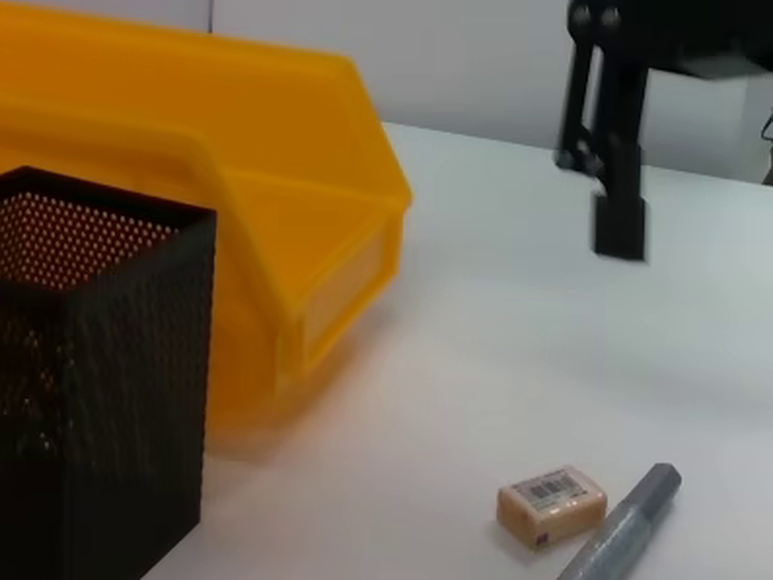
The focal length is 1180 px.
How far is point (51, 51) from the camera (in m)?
0.55
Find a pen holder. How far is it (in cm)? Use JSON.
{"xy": [51, 370], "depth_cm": 30.4}
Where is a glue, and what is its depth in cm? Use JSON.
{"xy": [616, 532], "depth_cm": 38.6}
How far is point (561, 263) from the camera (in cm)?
64.1
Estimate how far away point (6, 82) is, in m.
0.56
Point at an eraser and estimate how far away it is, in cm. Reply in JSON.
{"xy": [552, 503], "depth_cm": 40.0}
